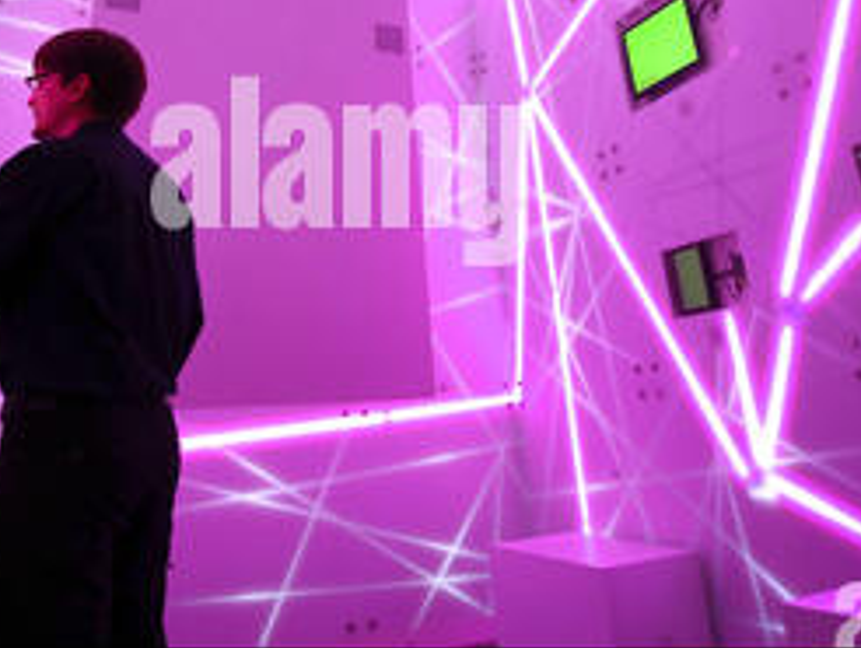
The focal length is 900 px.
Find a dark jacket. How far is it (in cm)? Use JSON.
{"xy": [68, 271], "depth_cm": 200.5}
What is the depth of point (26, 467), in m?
1.824
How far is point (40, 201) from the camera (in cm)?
197.2
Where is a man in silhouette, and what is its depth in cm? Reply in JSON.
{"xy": [68, 352], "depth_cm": 192.3}
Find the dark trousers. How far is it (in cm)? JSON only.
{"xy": [75, 527], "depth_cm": 179.5}
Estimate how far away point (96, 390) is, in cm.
190.3
